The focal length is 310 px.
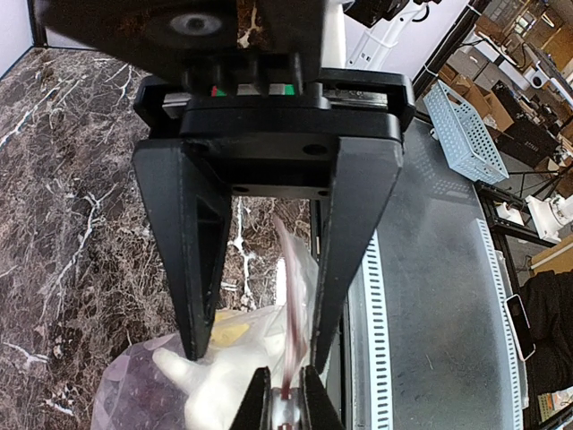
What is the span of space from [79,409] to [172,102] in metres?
0.365

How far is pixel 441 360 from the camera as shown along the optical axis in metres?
0.431

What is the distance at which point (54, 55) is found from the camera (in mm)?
514

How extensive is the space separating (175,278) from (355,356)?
0.375m

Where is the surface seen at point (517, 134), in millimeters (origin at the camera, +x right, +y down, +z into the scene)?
(2568, -878, 2543)

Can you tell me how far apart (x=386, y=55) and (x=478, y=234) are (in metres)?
0.480

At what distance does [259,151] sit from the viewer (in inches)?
4.07

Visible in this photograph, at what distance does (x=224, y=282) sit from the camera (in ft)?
1.312

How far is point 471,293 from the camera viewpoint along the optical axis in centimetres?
52.7

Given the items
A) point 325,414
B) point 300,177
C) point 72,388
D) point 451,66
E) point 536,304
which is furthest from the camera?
point 451,66

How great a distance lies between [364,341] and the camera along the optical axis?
0.412m

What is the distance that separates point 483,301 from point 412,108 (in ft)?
2.026

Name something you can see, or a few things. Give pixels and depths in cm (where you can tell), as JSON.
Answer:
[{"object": "white slotted strip", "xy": [376, 296], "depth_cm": 45.7}, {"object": "pinkish zipper strip", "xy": [295, 296]}]

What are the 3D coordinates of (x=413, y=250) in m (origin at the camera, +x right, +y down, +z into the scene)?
(0.249, 0.063, 0.531)

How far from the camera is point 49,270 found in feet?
1.064

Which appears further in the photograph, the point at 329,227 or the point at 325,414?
the point at 329,227

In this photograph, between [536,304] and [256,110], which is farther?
[536,304]

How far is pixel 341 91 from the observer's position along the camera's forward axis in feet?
0.317
